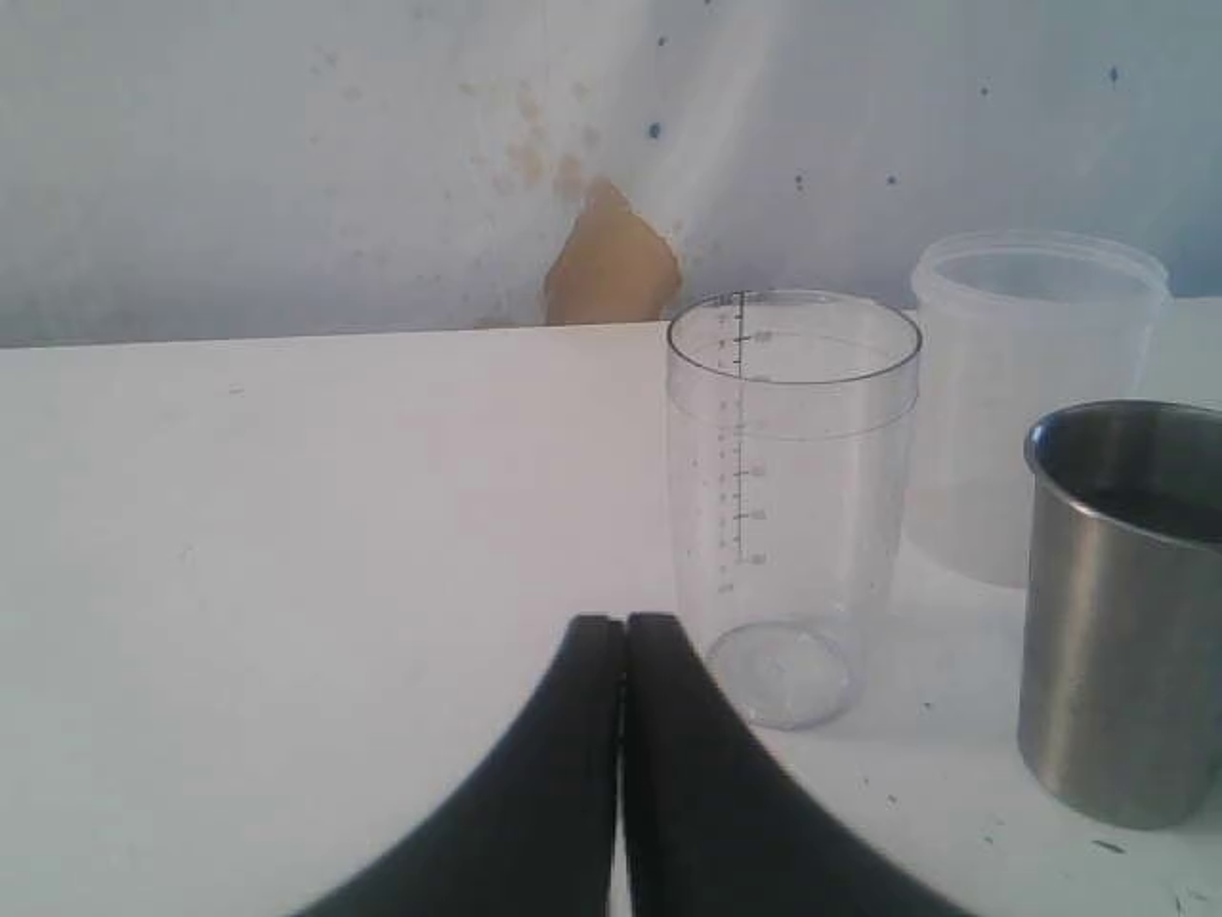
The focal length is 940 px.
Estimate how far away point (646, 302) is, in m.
0.74
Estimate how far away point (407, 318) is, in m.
0.74
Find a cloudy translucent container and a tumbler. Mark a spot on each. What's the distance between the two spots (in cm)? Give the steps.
Cloudy translucent container: at (1032, 392), depth ≈ 37.2 cm
Tumbler: at (1127, 608), depth ≈ 27.0 cm
Gap across the image ≈ 6.7 cm
Depth gap = 37.2 − 27.0 = 10.2 cm
Distance = √(gap across the image² + depth gap²) = √(6.7² + 10.2²) = 12.2 cm
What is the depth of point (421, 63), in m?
0.65
